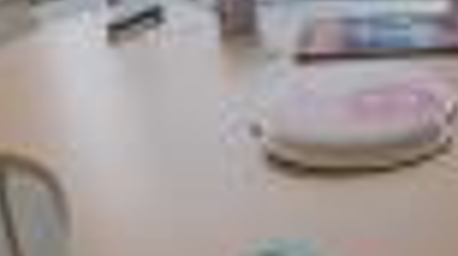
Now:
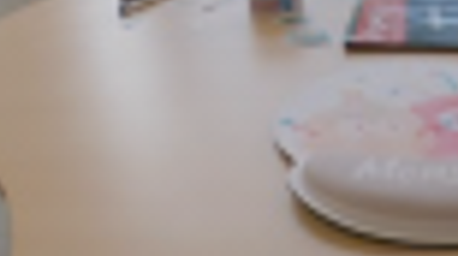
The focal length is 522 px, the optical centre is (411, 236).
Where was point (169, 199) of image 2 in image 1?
[179, 161]
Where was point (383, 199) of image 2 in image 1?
[320, 145]
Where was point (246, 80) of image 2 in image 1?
[224, 86]
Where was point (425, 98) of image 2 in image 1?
[352, 88]
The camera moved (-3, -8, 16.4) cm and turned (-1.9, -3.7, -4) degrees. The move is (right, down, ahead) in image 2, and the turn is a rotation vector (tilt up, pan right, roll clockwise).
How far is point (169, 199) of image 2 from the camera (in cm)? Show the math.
In image 1: (179, 161)
Lens distortion: too large to triangulate
Depth by eye ≈ 32.1 cm
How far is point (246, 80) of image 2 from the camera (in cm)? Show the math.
In image 1: (224, 86)
Lens distortion: too large to triangulate
Depth by eye ≈ 46.0 cm
